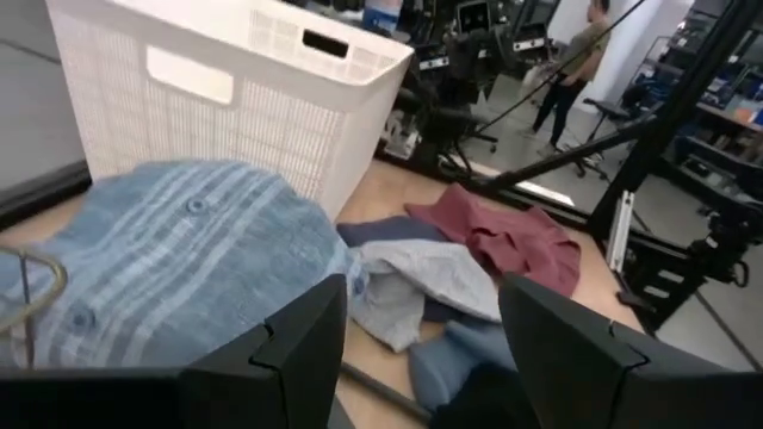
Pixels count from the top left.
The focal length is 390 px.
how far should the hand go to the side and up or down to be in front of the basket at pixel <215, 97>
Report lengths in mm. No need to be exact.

left by 161 millimeters, up by 40 millimeters

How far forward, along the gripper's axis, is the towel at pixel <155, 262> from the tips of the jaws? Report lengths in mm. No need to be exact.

123 millimeters

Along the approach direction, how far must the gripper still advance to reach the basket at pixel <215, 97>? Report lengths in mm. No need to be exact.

259 millimeters

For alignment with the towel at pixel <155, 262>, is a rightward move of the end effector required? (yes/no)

no

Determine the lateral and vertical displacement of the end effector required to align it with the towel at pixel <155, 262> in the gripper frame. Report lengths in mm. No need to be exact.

left by 156 millimeters, down by 55 millimeters

